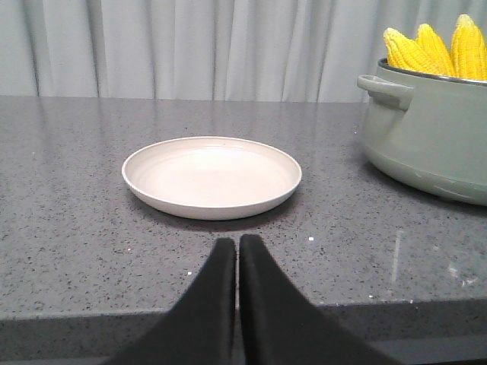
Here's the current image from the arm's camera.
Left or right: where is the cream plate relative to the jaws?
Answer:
left
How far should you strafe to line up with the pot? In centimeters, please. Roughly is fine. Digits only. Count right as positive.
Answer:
20
